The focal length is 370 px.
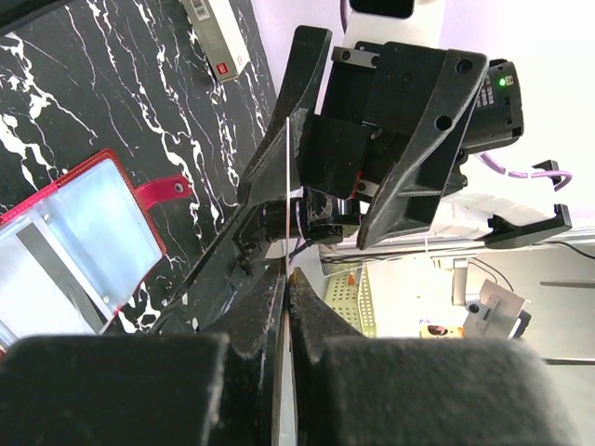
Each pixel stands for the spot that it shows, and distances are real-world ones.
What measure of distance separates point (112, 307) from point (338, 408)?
272 millimetres

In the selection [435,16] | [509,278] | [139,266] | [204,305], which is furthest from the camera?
[509,278]

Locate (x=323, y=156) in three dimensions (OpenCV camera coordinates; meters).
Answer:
(0.021, -0.045, 0.238)

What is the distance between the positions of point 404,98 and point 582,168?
663 millimetres

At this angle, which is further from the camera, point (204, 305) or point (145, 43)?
point (204, 305)

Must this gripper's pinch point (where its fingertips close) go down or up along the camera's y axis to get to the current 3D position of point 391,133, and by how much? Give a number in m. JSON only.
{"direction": "up", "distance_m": 0.075}

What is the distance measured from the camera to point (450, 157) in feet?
0.664

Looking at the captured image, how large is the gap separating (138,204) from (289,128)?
0.530ft

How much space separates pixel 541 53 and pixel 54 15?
689 millimetres

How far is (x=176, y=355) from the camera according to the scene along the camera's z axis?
0.107 feet

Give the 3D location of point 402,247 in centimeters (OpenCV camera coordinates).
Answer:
(25.3, 5.0, 83.0)

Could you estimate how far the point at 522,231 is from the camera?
480 millimetres

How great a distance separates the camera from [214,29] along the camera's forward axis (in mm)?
429

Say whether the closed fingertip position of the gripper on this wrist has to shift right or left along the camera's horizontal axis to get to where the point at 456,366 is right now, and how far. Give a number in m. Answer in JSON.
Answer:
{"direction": "right", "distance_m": 0.016}

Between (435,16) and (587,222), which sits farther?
(587,222)

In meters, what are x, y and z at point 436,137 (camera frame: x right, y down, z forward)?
(0.074, -0.045, 0.183)

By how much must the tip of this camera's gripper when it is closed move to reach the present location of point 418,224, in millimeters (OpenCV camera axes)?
(77, -20, 64)

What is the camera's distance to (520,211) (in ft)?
1.444

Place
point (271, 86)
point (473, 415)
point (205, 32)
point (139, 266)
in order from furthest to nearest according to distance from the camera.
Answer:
point (271, 86) > point (205, 32) > point (139, 266) > point (473, 415)

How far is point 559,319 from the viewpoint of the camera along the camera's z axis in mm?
2811

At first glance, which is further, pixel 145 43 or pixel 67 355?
pixel 145 43

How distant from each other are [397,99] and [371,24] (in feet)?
0.176

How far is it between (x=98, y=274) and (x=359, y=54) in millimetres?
228

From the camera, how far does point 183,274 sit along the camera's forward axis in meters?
0.365

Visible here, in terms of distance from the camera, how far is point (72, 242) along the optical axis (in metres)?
0.238

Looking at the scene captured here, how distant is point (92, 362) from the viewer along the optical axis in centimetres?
3.2

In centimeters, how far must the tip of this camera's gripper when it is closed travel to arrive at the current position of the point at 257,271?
36.9
